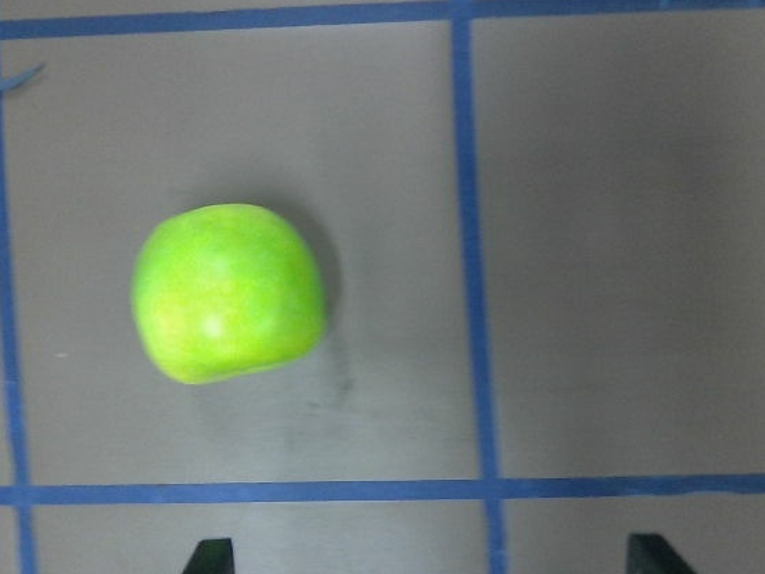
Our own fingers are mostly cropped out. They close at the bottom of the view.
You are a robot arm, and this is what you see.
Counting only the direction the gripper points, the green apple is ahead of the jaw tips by 10 cm.
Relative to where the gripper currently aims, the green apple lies 7 cm left and 5 cm up.
